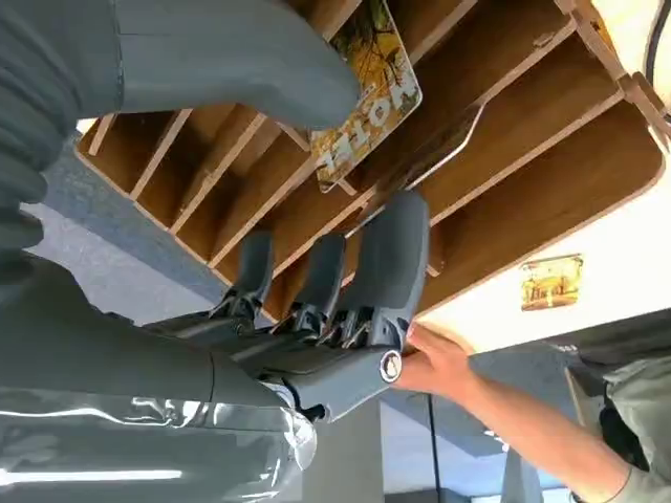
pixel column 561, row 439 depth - 57.0 centimeters
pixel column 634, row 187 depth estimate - 14.7 centimeters
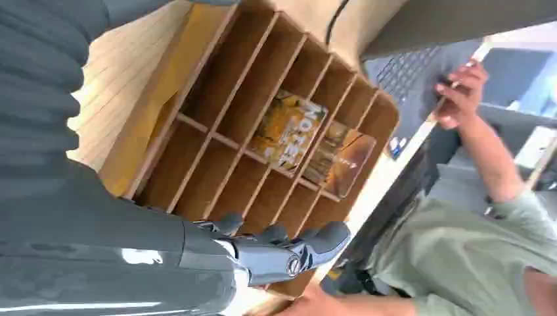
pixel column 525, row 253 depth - 76.1 centimeters
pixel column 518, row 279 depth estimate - 72.1 centimeters
